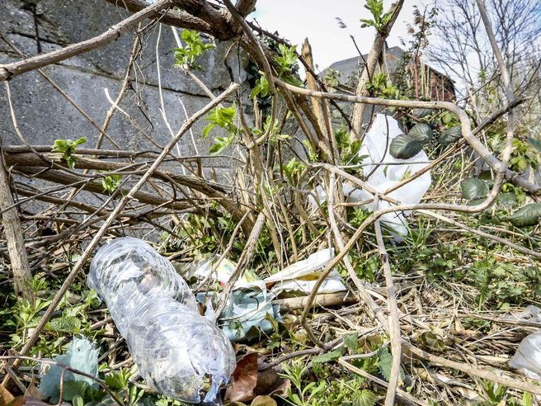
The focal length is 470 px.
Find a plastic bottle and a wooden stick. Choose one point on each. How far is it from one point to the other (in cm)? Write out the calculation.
Plastic bottle: at (162, 322), depth ≈ 56.0 cm
Wooden stick: at (11, 215), depth ≈ 60.8 cm
Offset across the image ≈ 24.5 cm
Depth offset = 60.8 - 56.0 = 4.8 cm
Distance = sqrt(offset across the image^2 + depth offset^2) = sqrt(24.5^2 + 4.8^2) = 25.0 cm
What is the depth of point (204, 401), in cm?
47.9
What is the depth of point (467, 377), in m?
0.560
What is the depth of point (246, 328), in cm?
61.1
